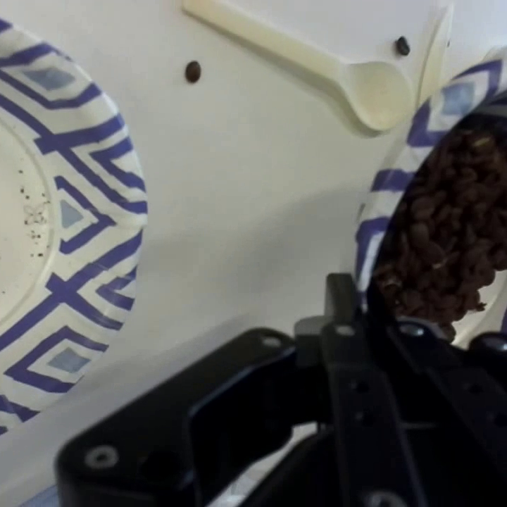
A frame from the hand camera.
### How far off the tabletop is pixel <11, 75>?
2.7 cm

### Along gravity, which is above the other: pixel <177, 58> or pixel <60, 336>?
pixel <60, 336>

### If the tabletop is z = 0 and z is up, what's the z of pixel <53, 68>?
3.7 cm

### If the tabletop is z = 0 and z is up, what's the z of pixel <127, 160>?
3.7 cm

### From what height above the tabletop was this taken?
21.4 cm

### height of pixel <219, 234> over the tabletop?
0.0 cm

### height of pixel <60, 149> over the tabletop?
1.6 cm

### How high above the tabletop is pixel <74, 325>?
2.8 cm

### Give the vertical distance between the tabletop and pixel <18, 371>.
2.6 cm

